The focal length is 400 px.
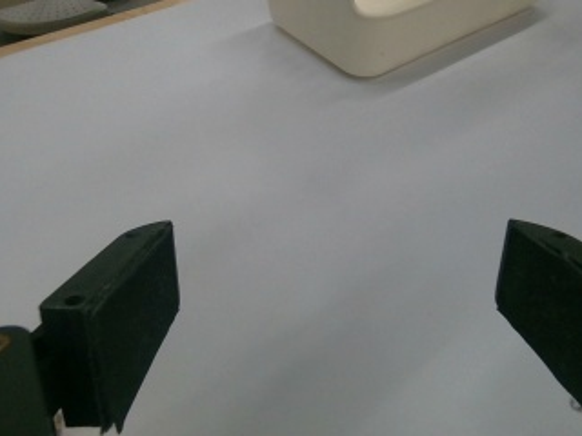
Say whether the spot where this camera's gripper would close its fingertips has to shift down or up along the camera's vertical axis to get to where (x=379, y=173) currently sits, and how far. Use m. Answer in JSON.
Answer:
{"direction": "up", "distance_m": 0.033}

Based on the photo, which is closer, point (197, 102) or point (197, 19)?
point (197, 102)

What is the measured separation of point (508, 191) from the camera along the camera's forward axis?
210 millimetres

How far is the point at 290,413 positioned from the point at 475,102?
0.225 metres

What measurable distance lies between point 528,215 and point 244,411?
6.53 inches

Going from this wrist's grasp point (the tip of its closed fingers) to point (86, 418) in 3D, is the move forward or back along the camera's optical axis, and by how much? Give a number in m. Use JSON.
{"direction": "back", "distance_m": 0.044}

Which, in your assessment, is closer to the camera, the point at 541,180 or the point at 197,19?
the point at 541,180

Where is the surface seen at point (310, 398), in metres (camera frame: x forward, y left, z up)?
(0.150, -0.007, -0.069)

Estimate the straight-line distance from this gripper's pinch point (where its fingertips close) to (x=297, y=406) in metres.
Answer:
0.074

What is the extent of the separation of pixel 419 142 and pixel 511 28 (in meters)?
0.172

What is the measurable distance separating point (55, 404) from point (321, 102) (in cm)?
23.6

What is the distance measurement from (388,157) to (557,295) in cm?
17.2

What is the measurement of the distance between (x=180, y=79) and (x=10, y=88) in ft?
0.426

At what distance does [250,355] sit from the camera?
162mm

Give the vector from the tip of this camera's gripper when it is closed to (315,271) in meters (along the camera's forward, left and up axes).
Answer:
(0.072, -0.001, -0.018)

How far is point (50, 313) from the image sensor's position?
0.212 feet

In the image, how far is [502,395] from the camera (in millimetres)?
147

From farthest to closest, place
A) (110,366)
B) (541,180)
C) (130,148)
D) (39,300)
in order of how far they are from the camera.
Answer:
(130,148)
(541,180)
(39,300)
(110,366)

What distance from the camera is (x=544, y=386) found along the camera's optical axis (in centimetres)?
14.9

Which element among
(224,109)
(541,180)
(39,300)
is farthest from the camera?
(224,109)

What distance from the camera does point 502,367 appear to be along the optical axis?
154 mm

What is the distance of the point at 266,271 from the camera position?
18.7 cm

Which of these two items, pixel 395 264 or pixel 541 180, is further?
pixel 541 180

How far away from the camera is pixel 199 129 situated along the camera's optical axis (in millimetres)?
255

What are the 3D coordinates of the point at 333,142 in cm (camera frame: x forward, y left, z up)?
(24.1, -2.6, 4.6)

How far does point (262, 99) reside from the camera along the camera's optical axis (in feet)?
0.896

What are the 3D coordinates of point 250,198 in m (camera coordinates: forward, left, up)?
(0.215, 0.022, 0.010)
